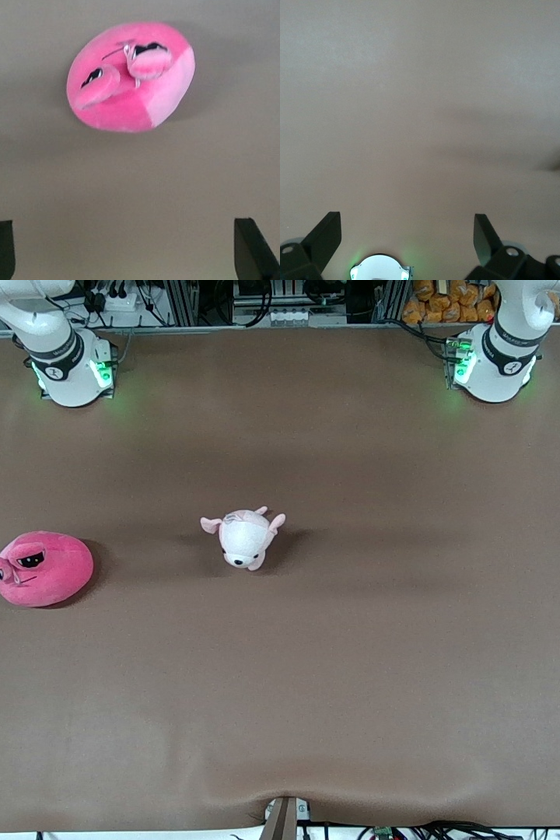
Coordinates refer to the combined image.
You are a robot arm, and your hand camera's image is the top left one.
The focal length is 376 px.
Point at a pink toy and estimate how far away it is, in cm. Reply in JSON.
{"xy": [130, 77], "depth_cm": 45.4}
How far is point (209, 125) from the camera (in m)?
0.622
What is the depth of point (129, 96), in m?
0.465
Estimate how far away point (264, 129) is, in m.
0.620
